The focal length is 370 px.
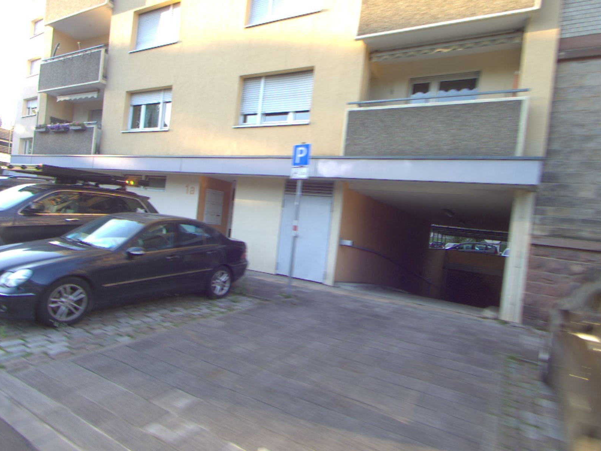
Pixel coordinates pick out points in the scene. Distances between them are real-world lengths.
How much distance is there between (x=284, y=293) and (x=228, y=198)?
5.83 meters

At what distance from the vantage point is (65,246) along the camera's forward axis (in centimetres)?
495

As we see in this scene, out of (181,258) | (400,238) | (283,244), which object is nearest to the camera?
(181,258)

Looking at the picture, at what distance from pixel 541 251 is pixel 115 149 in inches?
519

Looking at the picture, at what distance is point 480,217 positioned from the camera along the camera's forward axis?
12866mm

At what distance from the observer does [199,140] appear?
1127 centimetres

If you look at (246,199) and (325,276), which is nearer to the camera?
(325,276)

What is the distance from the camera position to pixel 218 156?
992 cm

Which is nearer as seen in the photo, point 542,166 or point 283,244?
point 542,166

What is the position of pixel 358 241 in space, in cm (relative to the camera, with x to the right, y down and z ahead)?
(161, 42, 1031)

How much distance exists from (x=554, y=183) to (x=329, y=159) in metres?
4.28

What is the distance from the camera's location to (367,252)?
36.2ft

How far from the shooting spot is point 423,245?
18150mm

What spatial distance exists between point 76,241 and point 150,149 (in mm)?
7813

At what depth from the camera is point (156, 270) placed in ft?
18.2

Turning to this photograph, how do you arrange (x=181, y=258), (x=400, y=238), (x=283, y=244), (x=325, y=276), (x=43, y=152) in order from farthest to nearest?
(x=43, y=152)
(x=400, y=238)
(x=283, y=244)
(x=325, y=276)
(x=181, y=258)

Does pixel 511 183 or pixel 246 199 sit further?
pixel 246 199

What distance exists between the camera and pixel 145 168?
449 inches

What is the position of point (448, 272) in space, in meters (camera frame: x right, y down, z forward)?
(9.65, 2.98, 24.60)

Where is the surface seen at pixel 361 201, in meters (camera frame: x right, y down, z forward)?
(1.66, -0.63, 10.20)

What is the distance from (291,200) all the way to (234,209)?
3.46 m

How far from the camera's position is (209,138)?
36.3 ft

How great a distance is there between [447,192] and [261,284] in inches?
178
